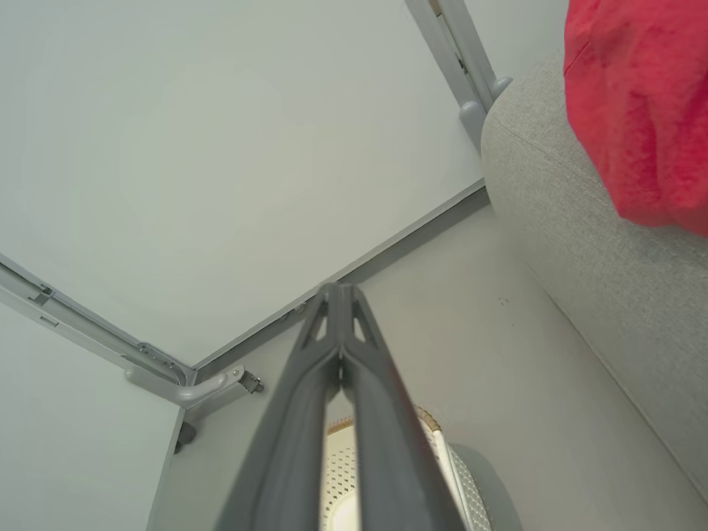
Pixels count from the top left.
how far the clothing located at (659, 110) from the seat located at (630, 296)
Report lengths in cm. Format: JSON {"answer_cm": 13}
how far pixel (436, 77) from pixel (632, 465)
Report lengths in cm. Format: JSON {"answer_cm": 63}
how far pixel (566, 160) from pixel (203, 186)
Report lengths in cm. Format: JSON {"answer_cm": 63}
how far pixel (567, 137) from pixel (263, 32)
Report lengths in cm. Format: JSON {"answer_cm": 50}
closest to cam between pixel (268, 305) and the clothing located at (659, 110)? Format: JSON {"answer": "clothing located at (659, 110)"}
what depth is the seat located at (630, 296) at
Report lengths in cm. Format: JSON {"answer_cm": 25}
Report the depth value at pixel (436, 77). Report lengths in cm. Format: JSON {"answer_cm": 65}
